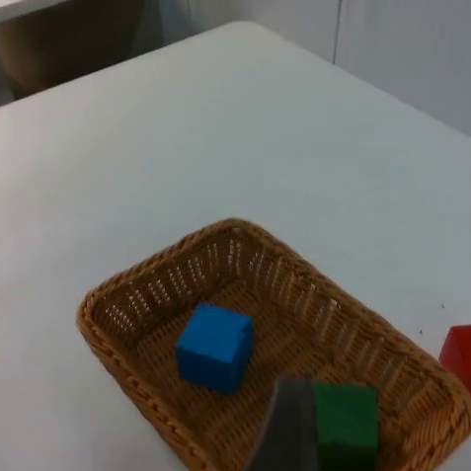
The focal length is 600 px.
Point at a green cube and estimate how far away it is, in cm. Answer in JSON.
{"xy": [348, 430], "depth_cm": 43.4}
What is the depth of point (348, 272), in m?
0.627
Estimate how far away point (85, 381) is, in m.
0.536
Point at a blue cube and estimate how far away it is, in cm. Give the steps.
Pixel: (213, 350)
Opposite edges: (202, 385), (226, 310)
Span in the image = sqrt((226 - 202)^2 + (385 - 310)^2) = 79 px
Physical span: about 6.8 cm
Depth = focal length * physical span / span in the image = 600 * 6.8 / 79 = 51.6 cm
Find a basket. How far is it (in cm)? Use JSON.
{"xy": [317, 333], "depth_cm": 54.6}
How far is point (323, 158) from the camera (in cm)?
76.7
